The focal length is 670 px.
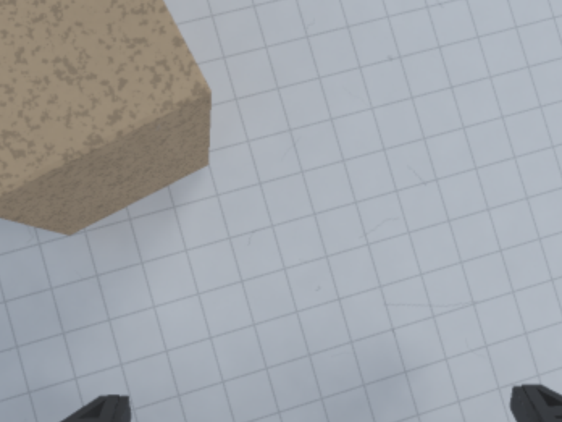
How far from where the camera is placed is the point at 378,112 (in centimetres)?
18.6

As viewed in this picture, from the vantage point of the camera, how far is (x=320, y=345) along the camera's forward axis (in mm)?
178

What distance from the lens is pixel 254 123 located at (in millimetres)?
181

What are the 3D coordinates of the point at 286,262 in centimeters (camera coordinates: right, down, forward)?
(0.2, 1.4, 17.9)

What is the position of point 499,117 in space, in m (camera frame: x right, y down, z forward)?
(0.062, -0.026, 0.190)

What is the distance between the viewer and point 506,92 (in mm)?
190

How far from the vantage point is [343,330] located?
179mm

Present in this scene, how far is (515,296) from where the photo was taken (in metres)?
0.186

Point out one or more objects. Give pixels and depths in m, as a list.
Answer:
- box [13, 15]: 0.102 m

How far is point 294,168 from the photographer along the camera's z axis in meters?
0.182

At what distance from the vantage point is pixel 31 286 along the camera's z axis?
0.171m
